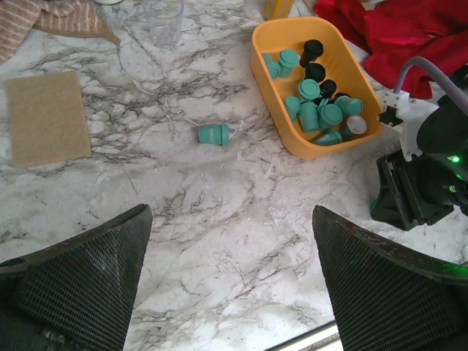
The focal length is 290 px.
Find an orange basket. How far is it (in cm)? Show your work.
Position in the image: (275, 36)
Endpoints: (265, 103), (358, 63)
Apparent size = √((358 - 265)² + (103 - 63)²) = 101 px
Real size ≈ 16.7 cm
Depth = focal length × real size / apparent size = 290 × 16.7 / 101 = 48.0 cm
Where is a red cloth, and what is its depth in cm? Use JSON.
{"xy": [395, 32], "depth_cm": 56.8}
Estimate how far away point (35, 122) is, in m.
0.41
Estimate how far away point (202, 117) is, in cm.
46.1
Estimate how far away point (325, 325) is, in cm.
37.9
